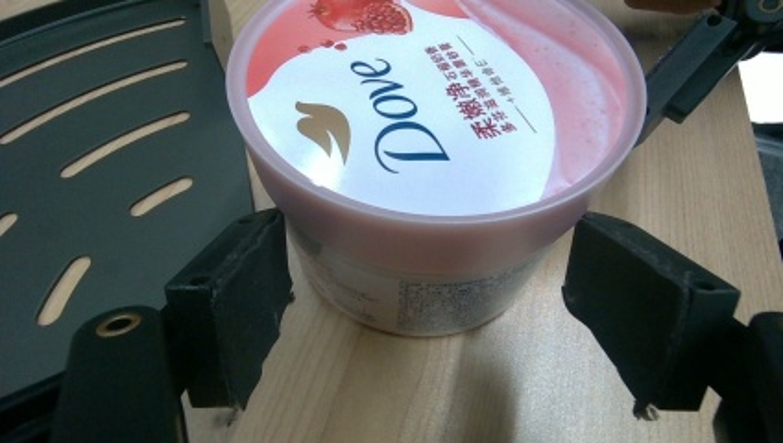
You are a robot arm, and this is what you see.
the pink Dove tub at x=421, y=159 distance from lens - 8.2 cm.
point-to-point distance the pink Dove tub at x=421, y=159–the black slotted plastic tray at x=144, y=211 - 12.4 cm.
